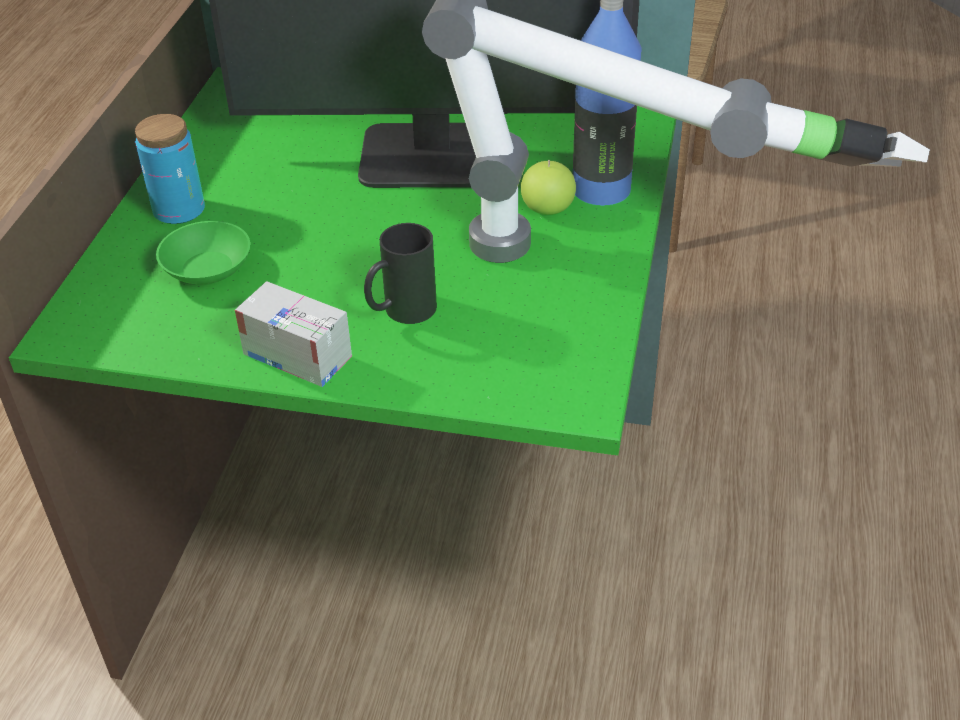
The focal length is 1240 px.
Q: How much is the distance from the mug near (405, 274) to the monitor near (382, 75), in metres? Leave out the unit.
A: 0.40
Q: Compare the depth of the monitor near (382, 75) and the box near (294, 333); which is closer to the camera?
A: box
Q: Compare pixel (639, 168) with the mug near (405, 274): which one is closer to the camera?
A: mug near (405, 274)
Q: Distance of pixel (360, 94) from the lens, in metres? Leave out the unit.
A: 1.86
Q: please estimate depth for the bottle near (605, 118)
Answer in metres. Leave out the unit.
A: 1.73
